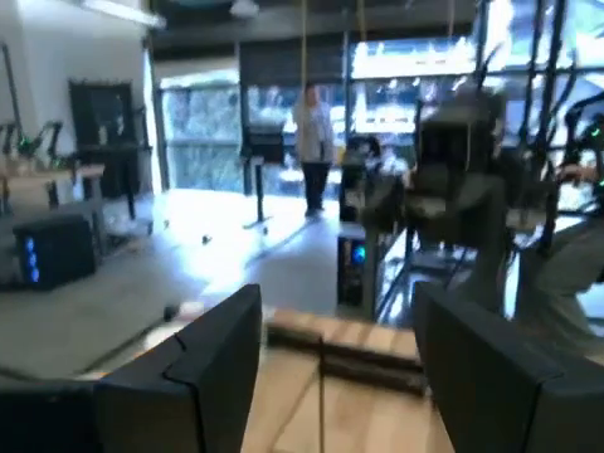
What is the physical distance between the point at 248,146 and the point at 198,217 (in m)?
1.02

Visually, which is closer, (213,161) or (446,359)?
(446,359)

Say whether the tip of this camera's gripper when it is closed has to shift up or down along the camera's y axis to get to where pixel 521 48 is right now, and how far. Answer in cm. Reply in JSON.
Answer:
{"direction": "up", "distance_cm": 171.2}

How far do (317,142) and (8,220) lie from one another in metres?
2.81

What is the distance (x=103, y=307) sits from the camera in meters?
2.76

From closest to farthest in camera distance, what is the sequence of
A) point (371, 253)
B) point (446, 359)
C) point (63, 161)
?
point (446, 359) < point (371, 253) < point (63, 161)

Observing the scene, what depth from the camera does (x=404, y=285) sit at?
2.72m

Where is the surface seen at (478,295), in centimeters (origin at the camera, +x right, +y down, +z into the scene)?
(23.1, 9.0, 53.1)

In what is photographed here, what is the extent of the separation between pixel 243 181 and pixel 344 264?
2.73 metres

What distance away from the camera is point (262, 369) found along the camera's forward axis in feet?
1.39

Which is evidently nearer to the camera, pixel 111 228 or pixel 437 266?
pixel 437 266

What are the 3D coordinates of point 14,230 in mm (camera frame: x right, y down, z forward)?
(-2039, 32, 2844)

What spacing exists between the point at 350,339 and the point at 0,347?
7.913 feet

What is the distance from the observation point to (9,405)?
0.04 meters

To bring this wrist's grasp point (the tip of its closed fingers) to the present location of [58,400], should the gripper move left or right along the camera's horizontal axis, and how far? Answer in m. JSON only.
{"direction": "left", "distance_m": 0.031}

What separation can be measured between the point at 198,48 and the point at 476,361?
554.1cm

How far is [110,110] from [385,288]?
11.288ft

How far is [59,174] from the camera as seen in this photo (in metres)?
3.21

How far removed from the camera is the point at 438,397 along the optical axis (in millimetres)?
89

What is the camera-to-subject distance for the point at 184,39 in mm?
5016

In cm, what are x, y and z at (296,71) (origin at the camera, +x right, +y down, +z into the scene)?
(-6.7, -177.8, 467.7)

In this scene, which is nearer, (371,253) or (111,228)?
(371,253)

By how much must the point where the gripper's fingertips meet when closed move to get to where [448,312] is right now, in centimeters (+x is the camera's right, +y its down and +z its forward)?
(2.1, -0.2, -2.5)

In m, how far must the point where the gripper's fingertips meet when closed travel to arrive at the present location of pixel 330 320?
0.74

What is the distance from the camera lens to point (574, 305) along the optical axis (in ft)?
6.17

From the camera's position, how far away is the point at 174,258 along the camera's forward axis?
143.22 inches

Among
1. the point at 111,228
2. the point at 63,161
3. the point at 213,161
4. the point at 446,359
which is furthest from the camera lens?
the point at 213,161
